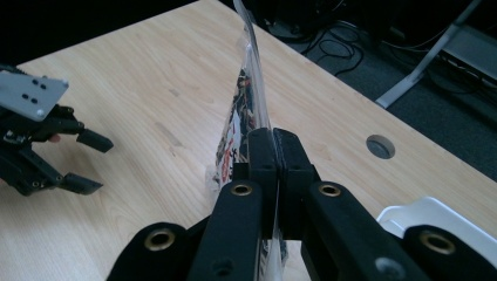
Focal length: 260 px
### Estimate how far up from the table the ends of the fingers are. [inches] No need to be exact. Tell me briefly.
The tips are 9 inches up.

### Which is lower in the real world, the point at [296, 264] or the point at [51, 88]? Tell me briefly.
The point at [296, 264] is lower.

